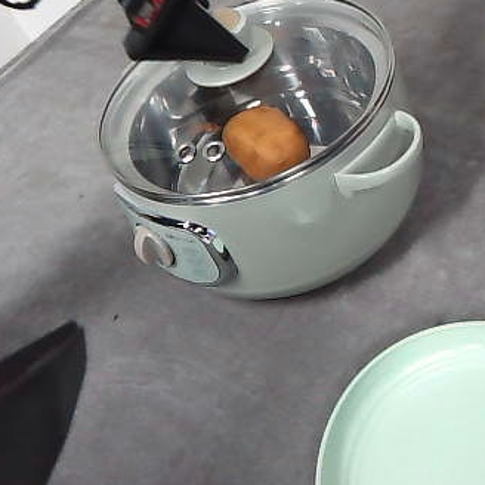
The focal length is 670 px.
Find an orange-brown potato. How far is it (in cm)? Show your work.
Pixel: (265, 139)
Edge pixels: (231, 157), (296, 125)
Size in the image = √((296 − 231)² + (157 − 125)²) = 72 px
Actual size ≈ 6.1 cm
Distance = focal length × actual size ÷ size in the image = 670 × 6.1 ÷ 72 = 56.8 cm
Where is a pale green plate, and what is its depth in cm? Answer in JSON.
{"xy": [432, 450], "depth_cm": 42.0}
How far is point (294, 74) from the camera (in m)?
0.580
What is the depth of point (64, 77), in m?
0.888
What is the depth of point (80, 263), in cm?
63.9
